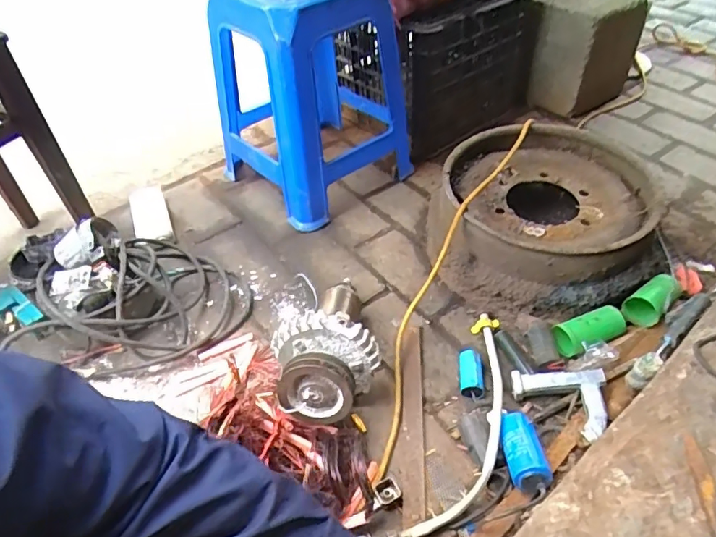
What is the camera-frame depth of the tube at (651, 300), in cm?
87.8
